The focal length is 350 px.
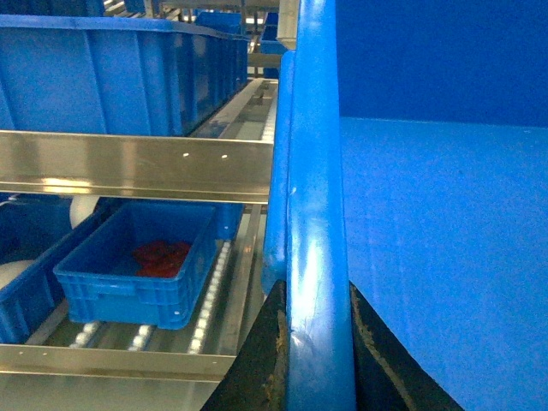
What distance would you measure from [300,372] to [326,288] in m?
0.020

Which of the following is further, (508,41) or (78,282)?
(78,282)

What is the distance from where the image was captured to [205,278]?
1.124 m

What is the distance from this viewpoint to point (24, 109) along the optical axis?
494mm

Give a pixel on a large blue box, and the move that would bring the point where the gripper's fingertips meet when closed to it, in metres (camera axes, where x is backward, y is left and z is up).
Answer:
(112, 72), offset (-0.364, 0.237, 0.213)

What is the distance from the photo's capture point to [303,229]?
90 millimetres

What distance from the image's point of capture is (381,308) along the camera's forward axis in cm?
23.0

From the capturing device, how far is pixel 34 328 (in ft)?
2.767

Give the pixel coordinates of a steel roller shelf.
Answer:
(138, 163)

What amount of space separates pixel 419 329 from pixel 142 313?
82.5cm

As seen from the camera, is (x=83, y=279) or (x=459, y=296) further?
(x=83, y=279)

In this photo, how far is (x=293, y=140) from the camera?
10.7 centimetres

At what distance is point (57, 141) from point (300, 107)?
0.480 m

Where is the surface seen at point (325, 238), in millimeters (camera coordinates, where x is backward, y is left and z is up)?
(-89, -11, -6)

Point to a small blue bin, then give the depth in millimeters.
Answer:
(141, 261), 1107 millimeters

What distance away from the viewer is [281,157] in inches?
4.58

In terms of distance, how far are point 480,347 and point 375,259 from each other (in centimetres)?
8.6

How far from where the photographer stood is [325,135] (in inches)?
4.20

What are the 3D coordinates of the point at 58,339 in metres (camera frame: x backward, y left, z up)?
(-0.810, 0.527, -0.299)
